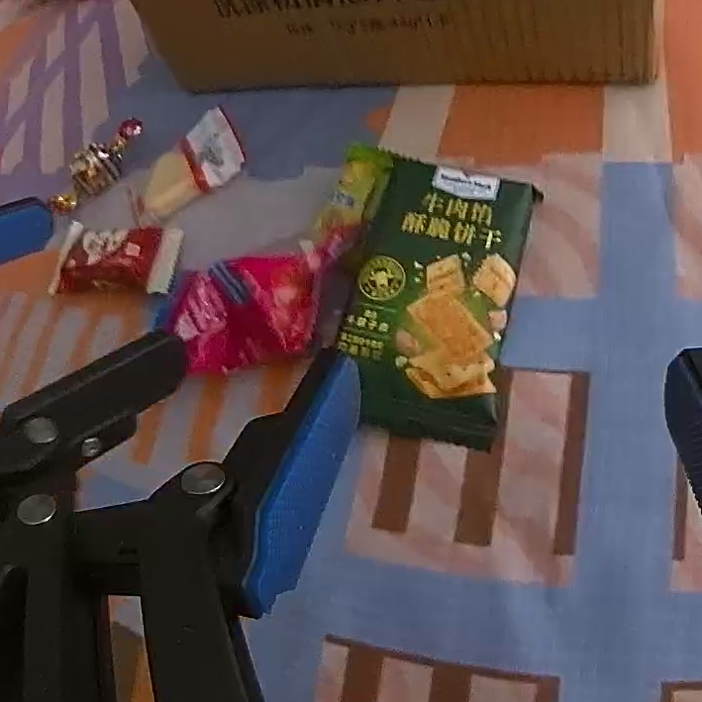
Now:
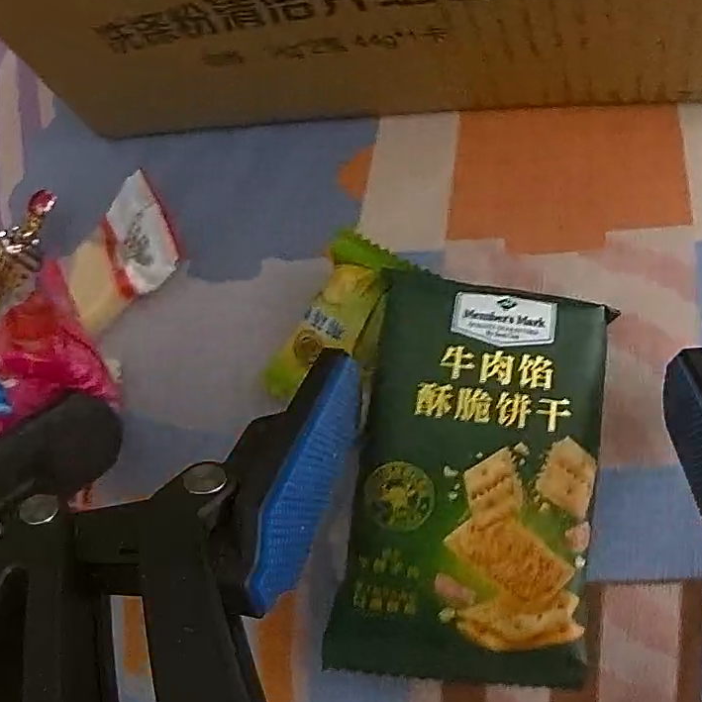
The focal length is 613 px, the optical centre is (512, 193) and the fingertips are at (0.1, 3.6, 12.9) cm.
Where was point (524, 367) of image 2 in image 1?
[475, 210]
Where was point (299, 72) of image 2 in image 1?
[350, 43]
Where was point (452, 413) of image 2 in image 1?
[425, 231]
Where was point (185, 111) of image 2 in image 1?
[260, 68]
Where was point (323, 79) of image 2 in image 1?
[365, 51]
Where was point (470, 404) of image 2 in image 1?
[437, 227]
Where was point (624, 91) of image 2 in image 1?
[565, 71]
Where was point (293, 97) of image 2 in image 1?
[342, 65]
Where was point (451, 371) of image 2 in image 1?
[428, 207]
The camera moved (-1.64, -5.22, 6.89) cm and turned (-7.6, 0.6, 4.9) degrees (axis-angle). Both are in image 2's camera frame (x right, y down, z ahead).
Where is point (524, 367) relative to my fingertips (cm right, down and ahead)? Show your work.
Match in image 1: (475, 210)
Lens distortion: small
Without the rotation = (475, 210) rotated by (7.6, -0.6, -4.9) degrees = (466, 132)
Disparity in y = 132 − 367 = -235 px
Pixels from centre = 132 − 193 = -61 px
Depth = (focal length × move down − pixels from centre × move ahead) ÷ disparity = (613 × (-5.22) − (-61) × 6.89) ÷ (-235) = (-3199.86 − (-420.29)) ÷ (-235) = -2779.57 ÷ (-235) = 11.8 cm
Right of the camera = (x − centre x) × depth ÷ focal length = (524 − 512) × 11.8 ÷ 613 = 0.2 cm
Down from the camera = (y − centre y) × depth ÷ focal length = (367 − 193) × 11.8 ÷ 613 = 3.3 cm
Offset = (right, down, depth) − fingertips = (0.2, 3.3, 11.8) − (0.1, 3.6, 12.9) = (0.1, -0.3, -1.1) cm
Between the fingers? yes
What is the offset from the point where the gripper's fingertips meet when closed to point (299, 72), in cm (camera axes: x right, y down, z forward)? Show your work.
Match in image 1: (350, 43)
Lens distortion: small
Without the rotation = (350, 43) rotated by (7.6, -0.6, -4.9) degrees = (320, -31)
Disparity in y = -31 − 72 = -103 px
Pixels from centre = -31 − 193 = -224 px
Depth = (focal length × move down − pixels from centre × move ahead) ÷ disparity = (613 × (-5.22) − (-224) × 6.89) ÷ (-103) = (-3199.86 − (-1543.36)) ÷ (-103) = -1656.5 ÷ (-103) = 16.1 cm
Right of the camera ≈ -5.9 cm
Down from the camera ≈ -3.4 cm
Offset = (right, down, depth) − fingertips = (-5.9, -3.4, 16.1) − (0.1, 3.6, 12.9) = (-6.0, -7.0, 3.2) cm
Between the fingers? no
